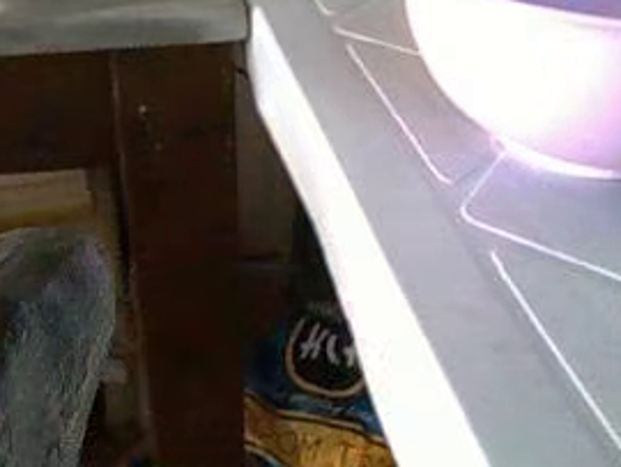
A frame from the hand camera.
**How far do you reckon point (497, 403) is from point (81, 302)? [cm]**
13.3 centimeters

**How far into the scene is point (497, 403), counting from the camera? [cm]**
20.6 centimeters

**What's the distance to point (274, 17) from the camera position? [cm]**
42.5 centimeters

**Looking at this photo, what's the depth of point (585, 429)? [cm]**
19.8 centimeters

**how far is it point (463, 429) to point (274, 17)
[cm]**
26.9 centimeters

